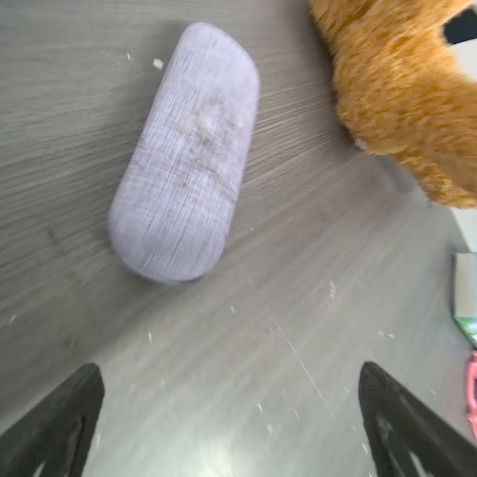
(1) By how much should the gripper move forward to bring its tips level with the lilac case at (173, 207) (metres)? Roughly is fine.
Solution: 0.05 metres.
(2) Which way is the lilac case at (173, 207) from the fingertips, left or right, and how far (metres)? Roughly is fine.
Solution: Left: 0.02 metres.
